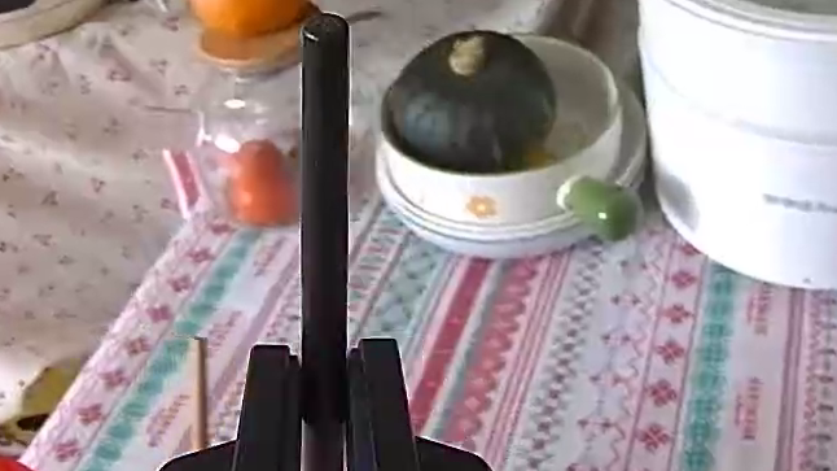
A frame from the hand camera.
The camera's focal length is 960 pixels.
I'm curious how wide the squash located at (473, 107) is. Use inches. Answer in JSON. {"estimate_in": 4.2}
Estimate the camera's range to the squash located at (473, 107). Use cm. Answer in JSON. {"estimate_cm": 56.8}
